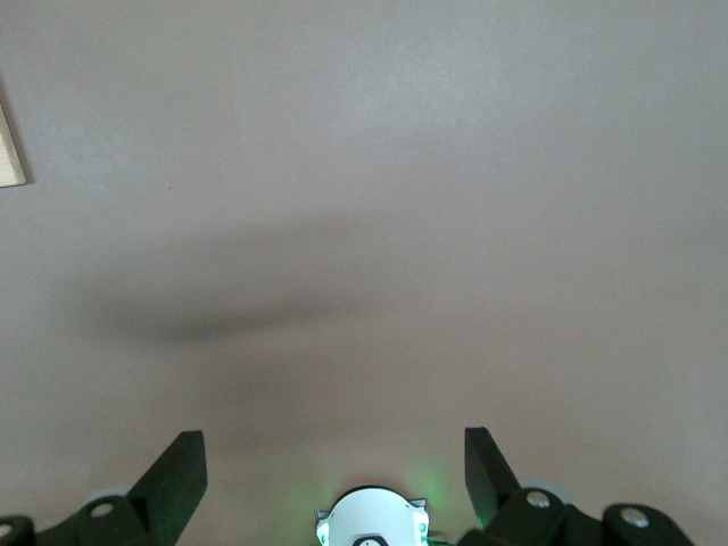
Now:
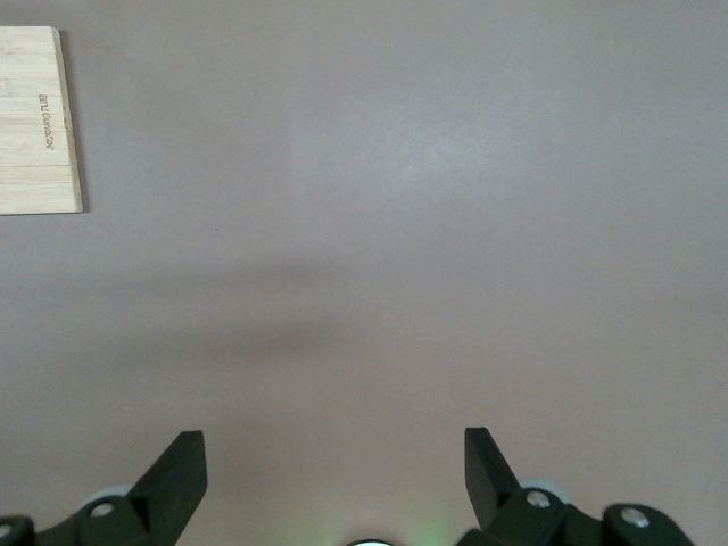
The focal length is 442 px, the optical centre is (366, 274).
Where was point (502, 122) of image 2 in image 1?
[467, 32]
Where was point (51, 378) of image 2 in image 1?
[30, 357]
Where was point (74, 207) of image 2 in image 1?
[15, 179]
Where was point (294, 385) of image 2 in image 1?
[274, 342]
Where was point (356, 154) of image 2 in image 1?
[308, 88]
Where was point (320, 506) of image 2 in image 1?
[317, 458]
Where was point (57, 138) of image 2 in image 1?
out of view
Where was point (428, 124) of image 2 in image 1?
[383, 44]
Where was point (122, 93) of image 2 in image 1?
[41, 45]
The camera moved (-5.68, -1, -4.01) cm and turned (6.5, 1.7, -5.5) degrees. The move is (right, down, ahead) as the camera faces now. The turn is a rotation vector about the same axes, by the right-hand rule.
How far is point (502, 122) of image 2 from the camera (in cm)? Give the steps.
Same point in image 1: (467, 32)
Lens distortion: small
With the camera's turn undone = (467, 32) rotated by (-6.5, -1.7, 5.5) degrees = (468, 104)
Parallax in x = 468 - 502 = -34 px
Pixels from centre = 468 - 366 = 102 px
Depth = (focal length * move right - pixels from centre * move ahead) / parallax = (442 * (-5.68) - 102 * (-4.01)) / (-34) = (-2510.56 - (-409.02)) / (-34) = -2101.54 / (-34) = 61.8 cm
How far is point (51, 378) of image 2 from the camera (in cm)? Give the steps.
Same point in image 1: (30, 357)
Lens distortion: small
With the camera's turn undone = (30, 357) rotated by (-6.5, -1.7, 5.5) degrees = (-9, 378)
Parallax in x = -9 - 51 = -60 px
Pixels from centre = -9 - 366 = -375 px
Depth = (focal length * move right - pixels from centre * move ahead) / parallax = (442 * (-5.68) - (-375) * (-4.01)) / (-60) = (-2510.56 - 1503.75) / (-60) = -4014.31 / (-60) = 66.9 cm
